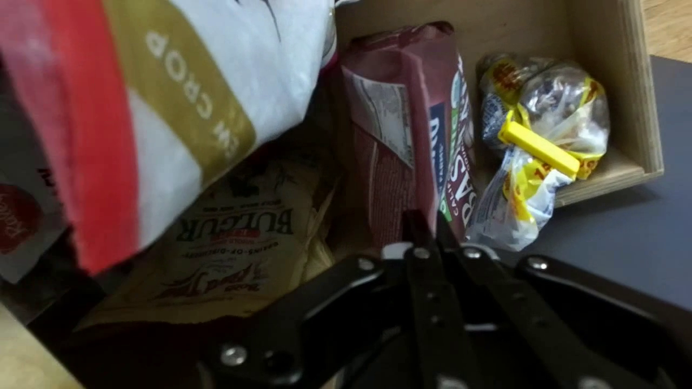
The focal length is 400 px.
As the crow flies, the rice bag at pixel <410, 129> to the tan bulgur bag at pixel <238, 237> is sixteen centimetres.
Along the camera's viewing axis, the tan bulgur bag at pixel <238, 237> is twenty-eight centimetres out.
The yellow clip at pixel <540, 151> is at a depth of twenty-five centimetres.
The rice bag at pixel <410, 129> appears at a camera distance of sixteen centimetres.
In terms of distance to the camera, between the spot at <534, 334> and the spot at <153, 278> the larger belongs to the spot at <153, 278>.
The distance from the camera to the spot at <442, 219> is sixteen centimetres.
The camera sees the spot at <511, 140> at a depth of twenty-five centimetres.
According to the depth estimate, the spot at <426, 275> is eleven centimetres from the camera.
